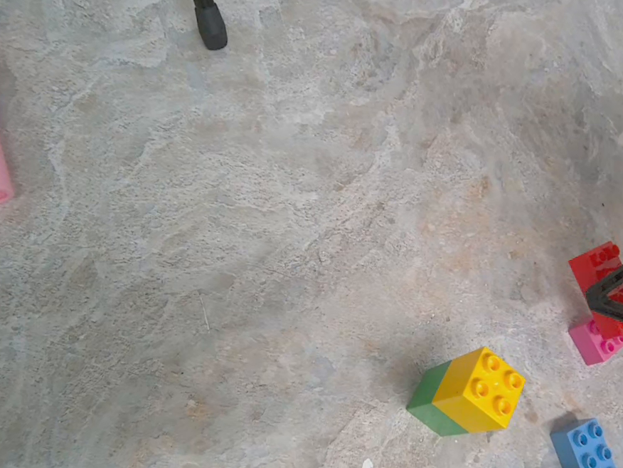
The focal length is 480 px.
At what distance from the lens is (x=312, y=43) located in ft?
1.302

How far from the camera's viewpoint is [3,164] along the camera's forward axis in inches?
11.62

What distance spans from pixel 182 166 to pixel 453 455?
0.252 m

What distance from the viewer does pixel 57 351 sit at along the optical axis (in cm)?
27.4

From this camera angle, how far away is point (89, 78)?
342mm

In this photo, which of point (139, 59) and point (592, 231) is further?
point (592, 231)

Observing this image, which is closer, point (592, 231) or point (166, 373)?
point (166, 373)

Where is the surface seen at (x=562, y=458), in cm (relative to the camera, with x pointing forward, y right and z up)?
(30.6, 18.2, -15.2)

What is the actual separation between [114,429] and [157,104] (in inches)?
7.63

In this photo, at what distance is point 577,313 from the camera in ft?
1.182

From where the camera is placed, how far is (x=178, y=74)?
35.9 cm

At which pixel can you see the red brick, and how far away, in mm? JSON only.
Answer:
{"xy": [594, 265], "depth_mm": 341}

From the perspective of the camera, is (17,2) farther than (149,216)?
Yes

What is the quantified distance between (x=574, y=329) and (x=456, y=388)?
0.535 ft

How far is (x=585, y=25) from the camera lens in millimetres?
499

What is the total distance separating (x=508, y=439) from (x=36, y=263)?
31.1 centimetres

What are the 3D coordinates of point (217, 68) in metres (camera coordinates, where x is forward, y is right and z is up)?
(0.368, -0.062, 0.105)

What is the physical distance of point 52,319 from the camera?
280mm
